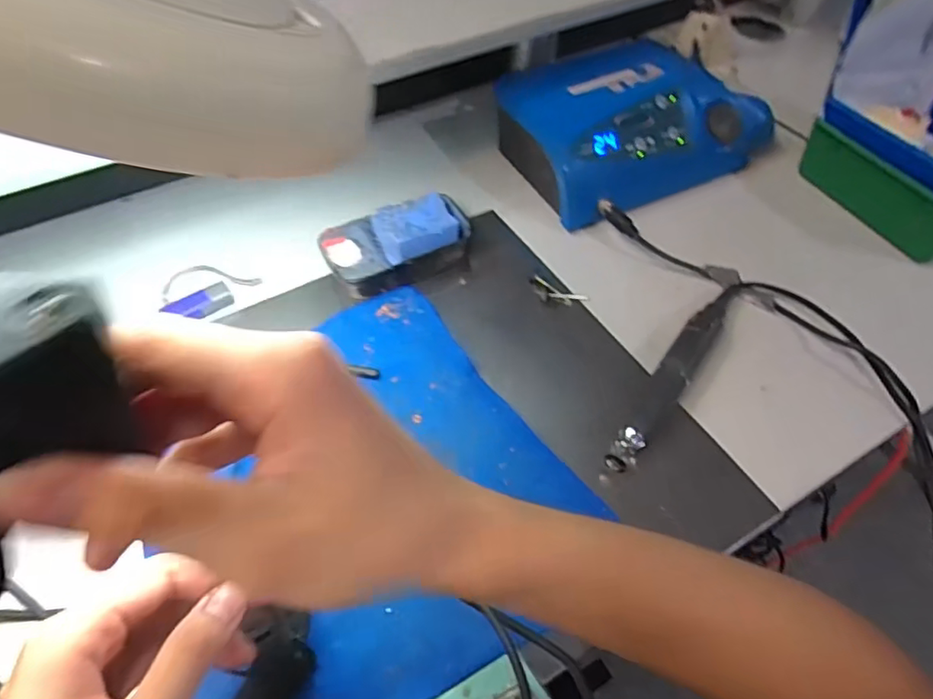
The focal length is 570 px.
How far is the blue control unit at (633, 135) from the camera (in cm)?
59.1
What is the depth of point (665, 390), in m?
0.429
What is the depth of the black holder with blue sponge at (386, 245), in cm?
52.0
